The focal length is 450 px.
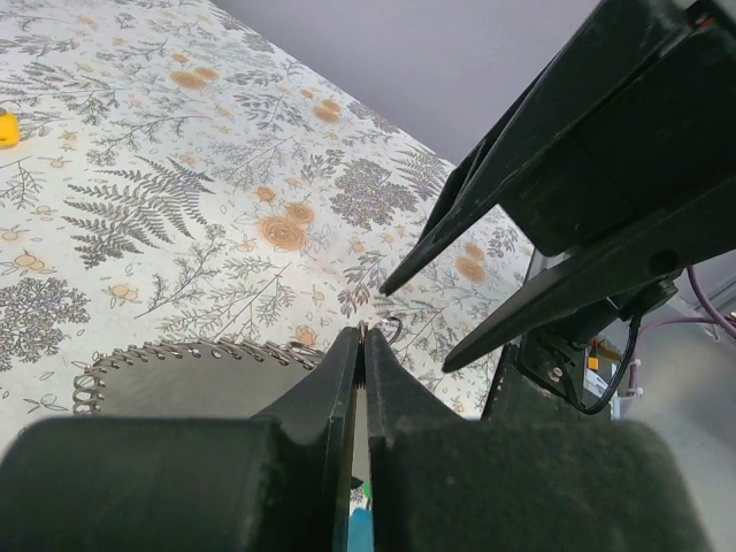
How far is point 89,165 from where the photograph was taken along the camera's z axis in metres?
0.37

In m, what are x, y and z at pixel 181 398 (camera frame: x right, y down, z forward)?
(-0.072, 0.044, 0.169)

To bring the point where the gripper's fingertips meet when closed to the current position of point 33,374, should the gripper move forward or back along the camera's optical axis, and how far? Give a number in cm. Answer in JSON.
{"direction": "forward", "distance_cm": 9.5}

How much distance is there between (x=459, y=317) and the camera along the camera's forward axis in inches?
17.35

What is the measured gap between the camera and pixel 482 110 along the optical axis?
2.277 feet

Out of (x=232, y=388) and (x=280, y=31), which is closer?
(x=232, y=388)

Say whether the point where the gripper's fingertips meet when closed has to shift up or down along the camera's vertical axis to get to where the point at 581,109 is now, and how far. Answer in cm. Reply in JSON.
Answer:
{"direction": "up", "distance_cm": 7.1}

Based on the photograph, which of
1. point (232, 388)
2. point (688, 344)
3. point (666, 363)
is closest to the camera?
point (232, 388)

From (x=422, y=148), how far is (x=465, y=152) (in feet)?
0.30

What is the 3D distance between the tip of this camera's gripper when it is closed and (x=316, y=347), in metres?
0.20

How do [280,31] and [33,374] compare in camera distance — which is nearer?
[33,374]

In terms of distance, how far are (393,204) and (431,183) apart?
0.360ft

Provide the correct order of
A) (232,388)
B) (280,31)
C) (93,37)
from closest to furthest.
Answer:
(232,388)
(93,37)
(280,31)

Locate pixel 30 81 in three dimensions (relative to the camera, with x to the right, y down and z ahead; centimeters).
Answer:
(-31.3, -18.5, 40.7)

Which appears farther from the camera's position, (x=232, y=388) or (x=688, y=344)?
(x=688, y=344)

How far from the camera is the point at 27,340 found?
254mm

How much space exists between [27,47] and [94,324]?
0.35 metres

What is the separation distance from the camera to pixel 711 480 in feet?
1.40

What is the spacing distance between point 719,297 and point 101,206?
82.2 centimetres

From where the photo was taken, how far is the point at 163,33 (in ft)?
1.92

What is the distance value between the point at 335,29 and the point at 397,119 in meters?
0.17

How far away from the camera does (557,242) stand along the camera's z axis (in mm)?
173

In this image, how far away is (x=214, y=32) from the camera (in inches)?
25.64

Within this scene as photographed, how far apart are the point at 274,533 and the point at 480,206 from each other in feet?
0.43

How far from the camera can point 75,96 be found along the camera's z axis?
16.53 inches

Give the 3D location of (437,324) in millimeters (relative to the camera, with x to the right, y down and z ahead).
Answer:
(63, 40, 420)

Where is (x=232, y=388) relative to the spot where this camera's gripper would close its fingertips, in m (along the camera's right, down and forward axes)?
(-0.047, 0.020, 0.014)
